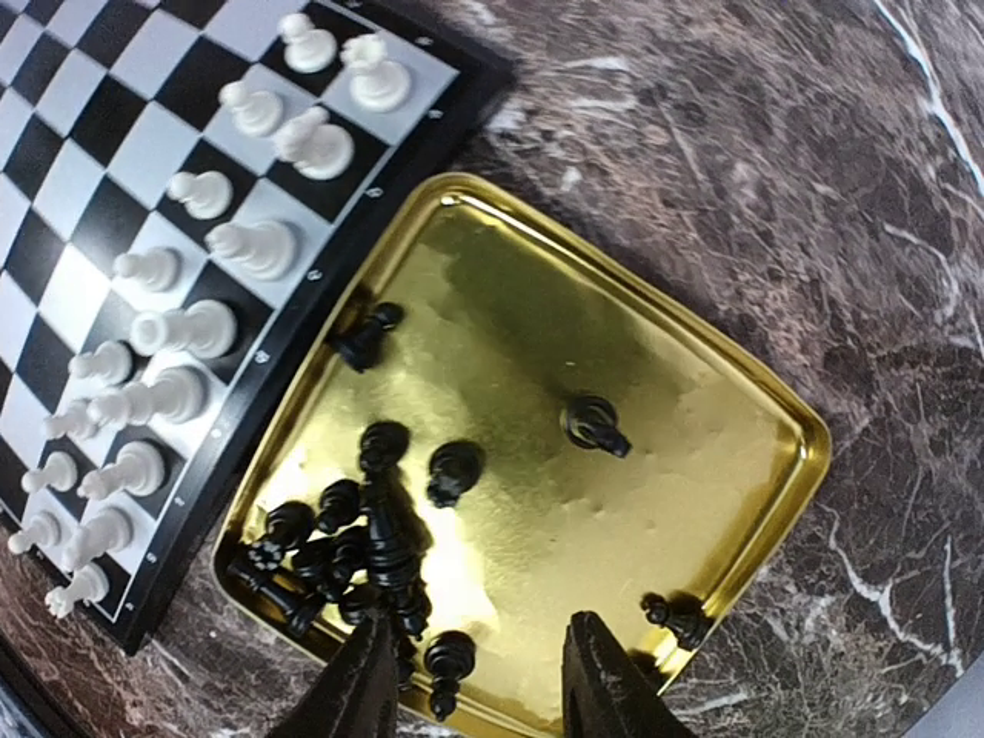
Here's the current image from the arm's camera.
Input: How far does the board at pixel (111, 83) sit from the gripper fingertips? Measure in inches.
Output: 9.0 inches
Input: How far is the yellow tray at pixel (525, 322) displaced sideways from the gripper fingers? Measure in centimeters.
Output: right 1.5 centimeters
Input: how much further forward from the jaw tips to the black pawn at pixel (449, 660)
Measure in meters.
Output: 0.050 meters
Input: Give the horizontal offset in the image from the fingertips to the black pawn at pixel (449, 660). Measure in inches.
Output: left 0.4 inches
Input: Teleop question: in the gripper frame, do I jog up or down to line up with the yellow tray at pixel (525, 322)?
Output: up
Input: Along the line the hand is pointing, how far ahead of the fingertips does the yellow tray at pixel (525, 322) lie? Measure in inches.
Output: 3.9 inches
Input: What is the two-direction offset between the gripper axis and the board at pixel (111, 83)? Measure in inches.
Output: left 5.7 inches, up 4.9 inches
